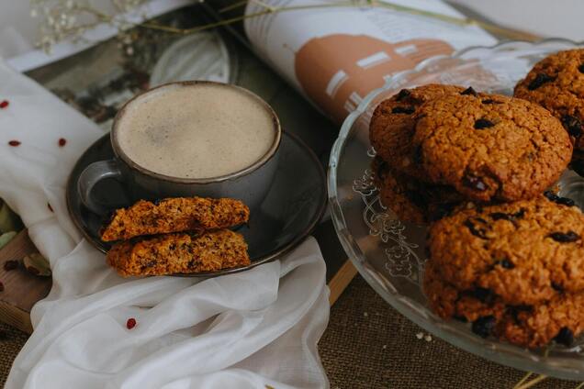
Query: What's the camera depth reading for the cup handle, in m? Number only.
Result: 0.575
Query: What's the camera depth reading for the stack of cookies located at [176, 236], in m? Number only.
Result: 0.561
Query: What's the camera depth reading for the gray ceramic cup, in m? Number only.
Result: 0.563
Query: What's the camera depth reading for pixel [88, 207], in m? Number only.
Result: 0.581
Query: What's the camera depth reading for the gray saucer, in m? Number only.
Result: 0.611
